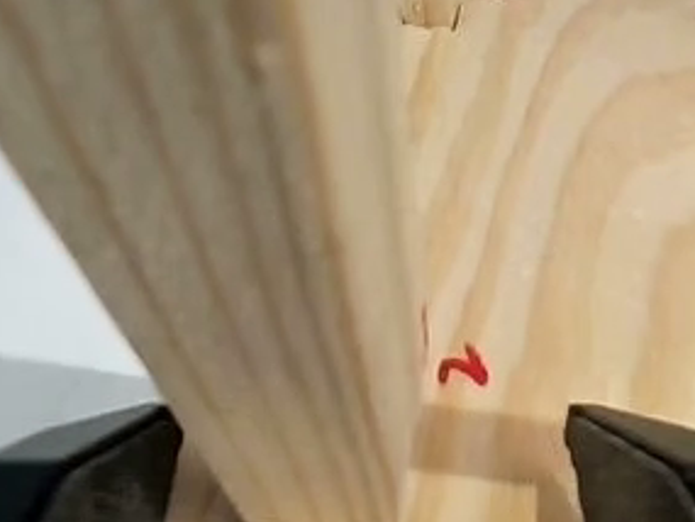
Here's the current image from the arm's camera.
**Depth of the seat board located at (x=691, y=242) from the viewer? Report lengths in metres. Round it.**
0.14 m

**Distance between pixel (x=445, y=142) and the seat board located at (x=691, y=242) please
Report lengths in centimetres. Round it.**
5 cm

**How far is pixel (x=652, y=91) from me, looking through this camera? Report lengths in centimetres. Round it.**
18 cm

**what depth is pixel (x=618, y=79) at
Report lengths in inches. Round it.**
7 in

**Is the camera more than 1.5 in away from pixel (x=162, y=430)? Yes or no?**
yes

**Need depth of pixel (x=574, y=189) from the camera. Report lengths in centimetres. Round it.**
15 cm

